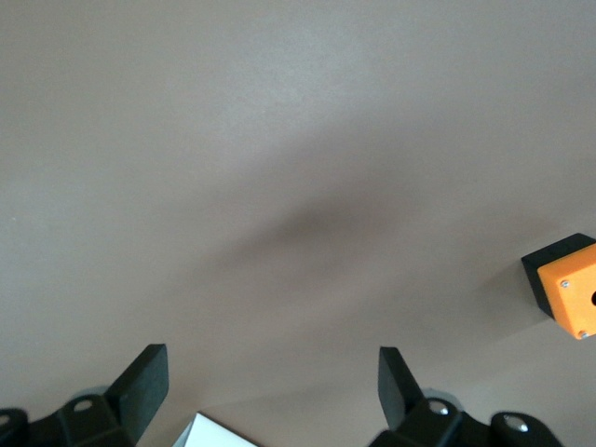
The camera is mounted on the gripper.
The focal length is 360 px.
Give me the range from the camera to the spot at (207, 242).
~41.8 cm
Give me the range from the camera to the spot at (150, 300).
~44.1 cm
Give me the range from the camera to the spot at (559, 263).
~38.0 cm
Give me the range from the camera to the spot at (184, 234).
~41.5 cm
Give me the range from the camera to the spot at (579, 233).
~41.0 cm
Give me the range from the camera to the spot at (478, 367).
~46.3 cm
